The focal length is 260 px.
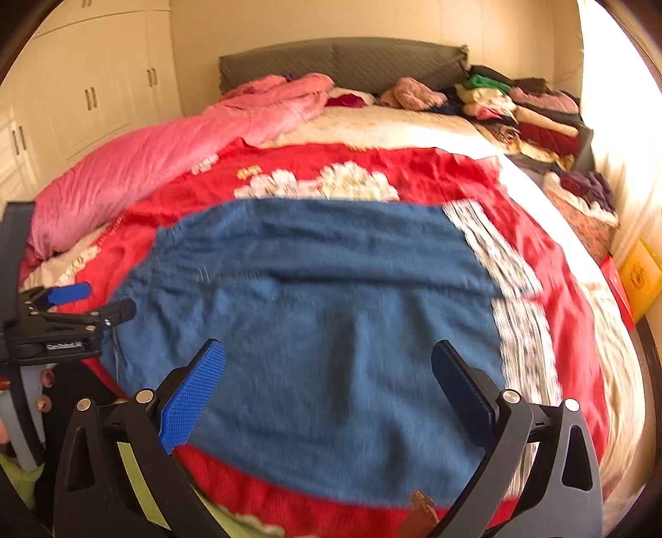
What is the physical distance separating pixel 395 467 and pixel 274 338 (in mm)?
147

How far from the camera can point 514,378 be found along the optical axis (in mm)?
167

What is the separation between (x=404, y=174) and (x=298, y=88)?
1.227m

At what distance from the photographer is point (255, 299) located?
0.241 metres

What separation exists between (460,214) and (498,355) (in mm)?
237

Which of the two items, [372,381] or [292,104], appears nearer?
[372,381]

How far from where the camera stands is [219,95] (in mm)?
1977

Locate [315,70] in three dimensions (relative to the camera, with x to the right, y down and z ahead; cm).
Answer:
(-10.9, -162.3, 157.8)

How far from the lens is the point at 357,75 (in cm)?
152.8

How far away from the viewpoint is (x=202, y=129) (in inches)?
23.73

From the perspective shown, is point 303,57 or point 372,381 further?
point 303,57

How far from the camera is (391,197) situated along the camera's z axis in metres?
0.400

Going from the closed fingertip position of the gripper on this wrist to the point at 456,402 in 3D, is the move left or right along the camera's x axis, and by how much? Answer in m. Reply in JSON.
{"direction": "right", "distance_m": 0.048}

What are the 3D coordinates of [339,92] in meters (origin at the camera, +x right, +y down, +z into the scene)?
(0.075, -1.286, 1.487)

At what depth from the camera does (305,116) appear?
1.015 metres

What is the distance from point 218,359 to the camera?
10.1 centimetres

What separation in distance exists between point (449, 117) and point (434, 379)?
158.2cm

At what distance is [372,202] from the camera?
35.9cm

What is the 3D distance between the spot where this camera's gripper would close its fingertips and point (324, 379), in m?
0.076

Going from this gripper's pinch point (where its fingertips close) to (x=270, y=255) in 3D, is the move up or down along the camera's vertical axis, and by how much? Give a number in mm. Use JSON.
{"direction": "up", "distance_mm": 56}

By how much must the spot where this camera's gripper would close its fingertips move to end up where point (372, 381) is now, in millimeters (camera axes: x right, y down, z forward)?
(32, 46, 49)

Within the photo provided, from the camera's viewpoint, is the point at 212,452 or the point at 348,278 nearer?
the point at 212,452

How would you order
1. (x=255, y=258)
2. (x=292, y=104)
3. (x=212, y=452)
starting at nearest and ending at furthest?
(x=212, y=452)
(x=255, y=258)
(x=292, y=104)

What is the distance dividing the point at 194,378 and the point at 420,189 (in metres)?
0.452

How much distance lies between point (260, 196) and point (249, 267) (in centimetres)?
19.1

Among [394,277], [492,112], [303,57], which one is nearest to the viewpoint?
[394,277]

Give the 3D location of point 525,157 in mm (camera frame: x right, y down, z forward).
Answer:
(1232, -715, 1113)
